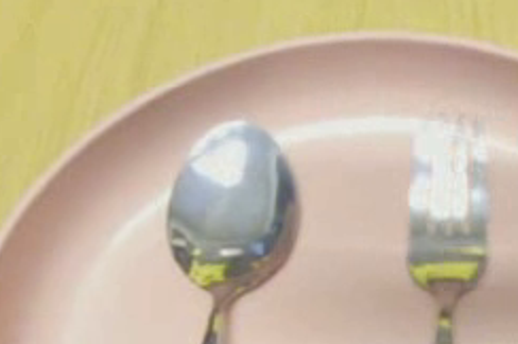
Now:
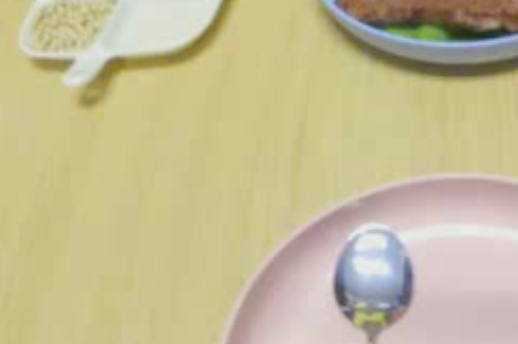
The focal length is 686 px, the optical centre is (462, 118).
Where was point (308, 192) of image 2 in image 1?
[161, 67]
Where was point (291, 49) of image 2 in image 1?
out of view
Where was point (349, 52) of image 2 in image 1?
out of view
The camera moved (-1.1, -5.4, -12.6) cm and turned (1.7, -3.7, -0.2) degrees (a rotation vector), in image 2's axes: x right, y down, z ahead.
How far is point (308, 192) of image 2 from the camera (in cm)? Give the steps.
Match in image 1: (161, 67)
Lens distortion: too large to triangulate
Depth by eye: about 35.0 cm
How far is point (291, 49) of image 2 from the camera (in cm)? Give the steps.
Match in image 1: out of view, so can't triangulate
Depth by eye: about 42.2 cm
